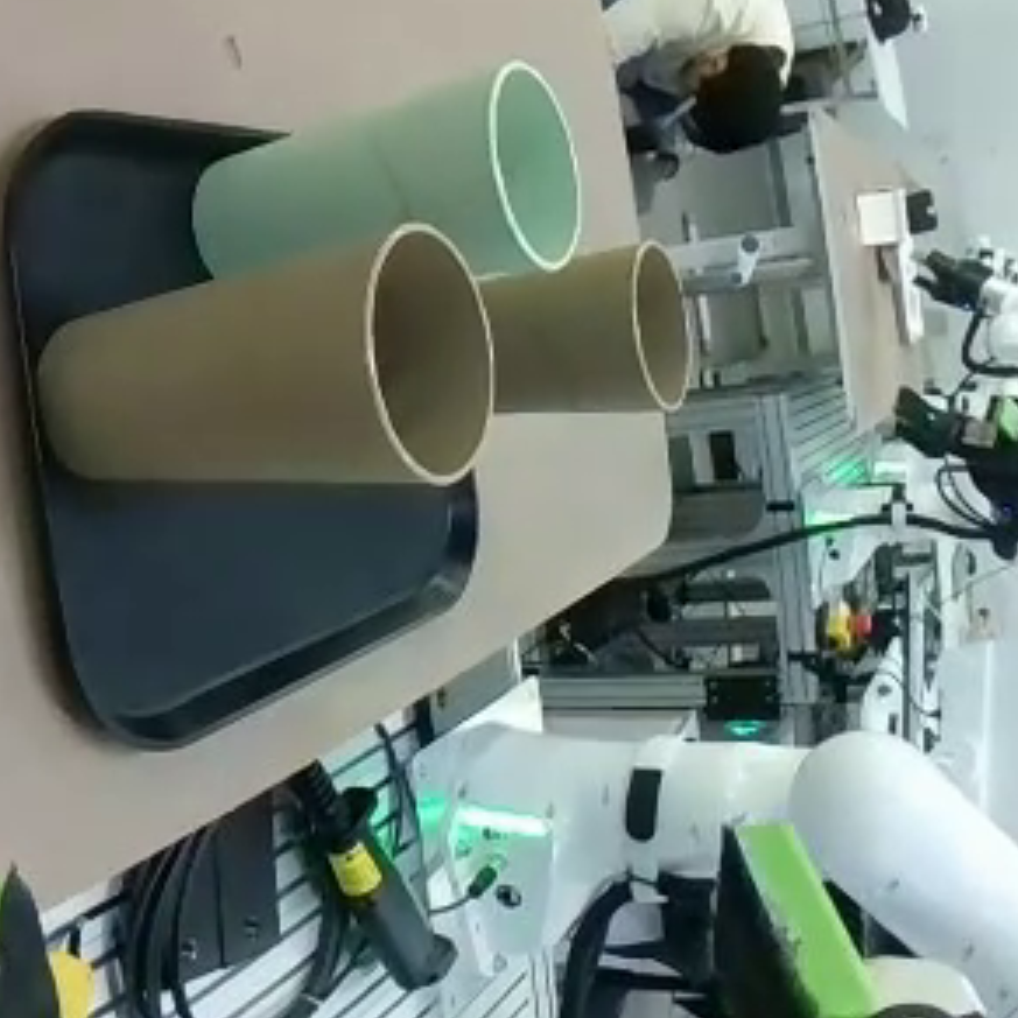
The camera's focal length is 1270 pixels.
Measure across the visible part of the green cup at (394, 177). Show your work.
True size ≈ 16.8 cm
Edges: (198, 194), (574, 163)
Apparent size = sqrt((574 - 198)^2 + (194 - 163)^2) = 377 px
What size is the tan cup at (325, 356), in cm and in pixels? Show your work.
True size ≈ 16.9 cm
Edges: (43, 356), (491, 356)
Apparent size = 491 - 43 = 448 px
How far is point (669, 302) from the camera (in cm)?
64.0
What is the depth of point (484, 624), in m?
0.77
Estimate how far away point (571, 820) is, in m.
0.95
